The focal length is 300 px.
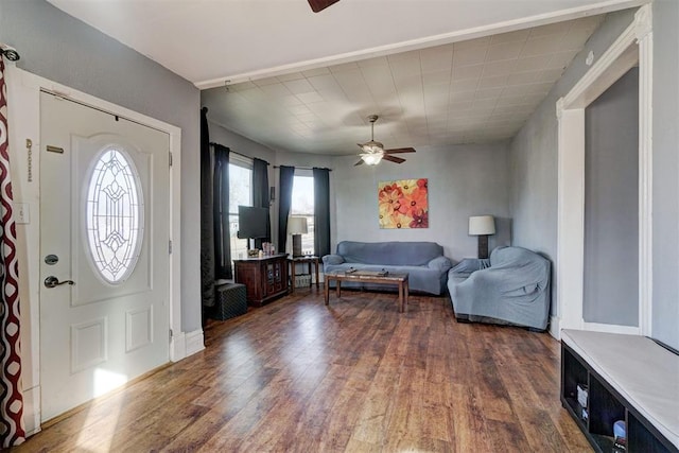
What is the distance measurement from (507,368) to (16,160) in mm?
3717

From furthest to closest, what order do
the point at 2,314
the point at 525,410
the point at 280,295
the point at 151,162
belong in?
the point at 280,295 > the point at 151,162 > the point at 525,410 > the point at 2,314

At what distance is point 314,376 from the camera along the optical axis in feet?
7.88

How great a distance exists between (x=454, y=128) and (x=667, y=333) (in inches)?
154

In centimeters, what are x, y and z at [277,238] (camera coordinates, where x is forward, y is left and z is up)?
(612, 128, -24)

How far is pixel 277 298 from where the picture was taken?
5086 millimetres

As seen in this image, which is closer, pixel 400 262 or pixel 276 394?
pixel 276 394

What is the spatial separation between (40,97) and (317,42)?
70.9 inches

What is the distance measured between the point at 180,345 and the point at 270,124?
3.24 metres

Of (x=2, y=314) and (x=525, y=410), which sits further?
(x=525, y=410)

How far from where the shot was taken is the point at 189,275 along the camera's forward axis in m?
2.91

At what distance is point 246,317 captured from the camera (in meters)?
4.02

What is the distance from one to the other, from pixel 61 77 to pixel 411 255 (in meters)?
5.30

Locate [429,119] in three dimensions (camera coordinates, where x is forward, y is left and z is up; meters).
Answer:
(4.39, -1.32, 1.58)

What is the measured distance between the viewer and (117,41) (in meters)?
2.22

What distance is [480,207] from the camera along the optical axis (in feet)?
19.0

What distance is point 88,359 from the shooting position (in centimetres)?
206

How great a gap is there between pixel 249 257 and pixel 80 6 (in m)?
3.64

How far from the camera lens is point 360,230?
256 inches

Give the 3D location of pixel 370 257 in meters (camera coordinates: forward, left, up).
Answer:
(6.12, -0.64, -0.63)

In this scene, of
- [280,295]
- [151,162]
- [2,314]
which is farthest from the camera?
[280,295]

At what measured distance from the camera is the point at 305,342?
10.3 ft

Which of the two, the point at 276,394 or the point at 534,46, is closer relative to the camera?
the point at 276,394
